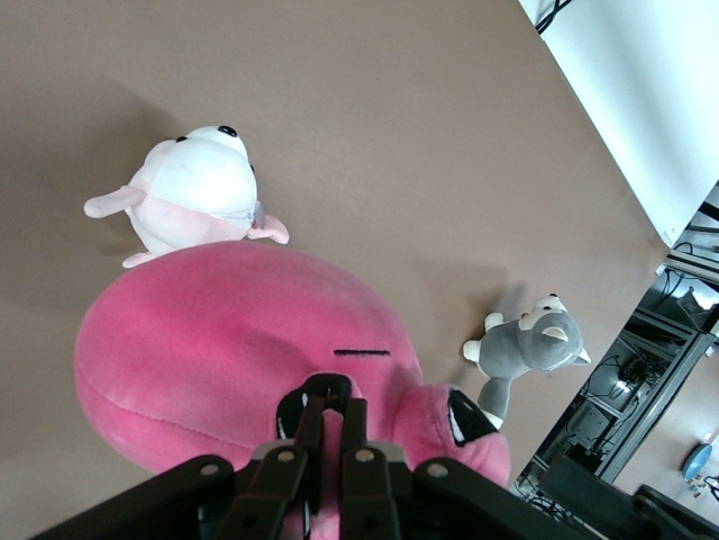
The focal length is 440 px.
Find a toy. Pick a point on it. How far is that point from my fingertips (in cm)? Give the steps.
Where the fingertips would meet: at (335, 439), depth ≈ 16.4 cm
Toy: at (543, 342), depth ≈ 72.0 cm
Ahead = object depth - fingertip depth = 72.0 - 16.4 = 55.6 cm
Right of the fingertips ≈ 30.9 cm
Down from the fingertips ≈ 5.0 cm
Distance = sqrt(ahead^2 + right^2 + down^2) = sqrt(55.6^2 + 30.9^2 + 5.0^2) = 63.8 cm
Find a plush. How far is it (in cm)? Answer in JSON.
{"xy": [200, 349], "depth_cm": 18.3}
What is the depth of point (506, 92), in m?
0.662
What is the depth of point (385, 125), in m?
0.582
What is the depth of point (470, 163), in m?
0.677
